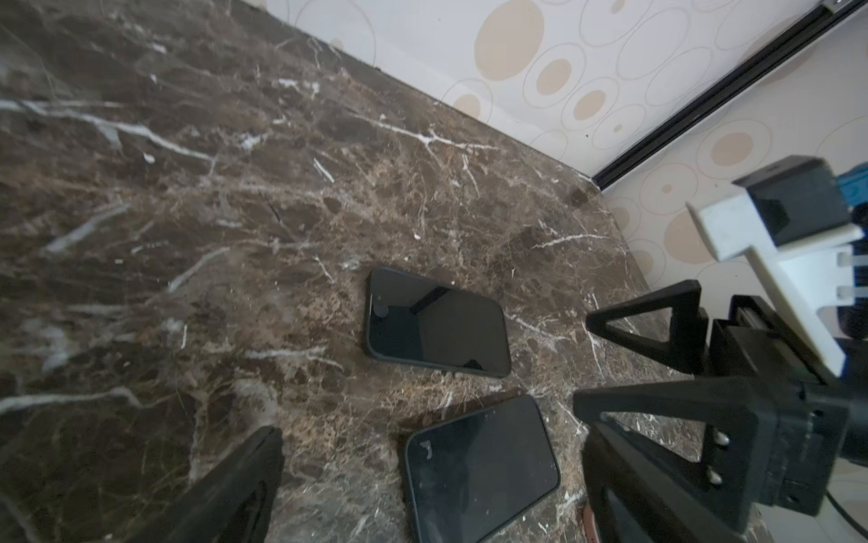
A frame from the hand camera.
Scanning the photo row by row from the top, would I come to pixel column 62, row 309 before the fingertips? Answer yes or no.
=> yes
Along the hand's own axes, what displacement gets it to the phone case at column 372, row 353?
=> 0.039 metres left, 0.059 metres down, 0.109 metres forward
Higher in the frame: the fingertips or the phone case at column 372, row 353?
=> the phone case at column 372, row 353
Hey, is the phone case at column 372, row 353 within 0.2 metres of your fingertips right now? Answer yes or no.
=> yes
